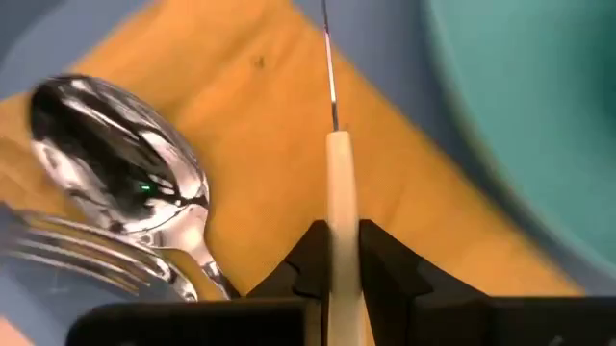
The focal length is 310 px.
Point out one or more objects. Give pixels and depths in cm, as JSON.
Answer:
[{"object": "metal fork", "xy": [67, 252], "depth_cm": 10.0}, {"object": "shiny metal spoon", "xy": [120, 179], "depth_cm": 10.3}, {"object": "thin pale knife handle", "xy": [340, 183], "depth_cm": 11.4}]

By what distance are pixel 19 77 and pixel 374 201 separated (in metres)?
0.140

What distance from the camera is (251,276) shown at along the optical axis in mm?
112

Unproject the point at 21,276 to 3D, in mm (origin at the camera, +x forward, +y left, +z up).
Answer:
(96, 90, -31)

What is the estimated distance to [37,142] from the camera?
100mm

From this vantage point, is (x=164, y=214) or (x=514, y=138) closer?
(x=164, y=214)

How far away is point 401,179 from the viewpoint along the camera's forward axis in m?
0.124

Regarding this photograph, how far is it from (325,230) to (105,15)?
11.7 cm

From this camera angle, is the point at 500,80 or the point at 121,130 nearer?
the point at 121,130

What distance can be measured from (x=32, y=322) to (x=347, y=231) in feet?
0.332

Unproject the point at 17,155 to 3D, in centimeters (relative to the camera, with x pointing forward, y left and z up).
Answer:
(9.8, 9.3, 0.7)

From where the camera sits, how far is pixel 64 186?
9.9 centimetres

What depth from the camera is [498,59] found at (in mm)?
130

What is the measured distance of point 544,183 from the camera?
0.128 metres

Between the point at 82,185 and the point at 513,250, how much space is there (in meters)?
0.162

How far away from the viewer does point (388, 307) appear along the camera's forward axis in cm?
7.3

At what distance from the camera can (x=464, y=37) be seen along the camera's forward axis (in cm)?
12.9
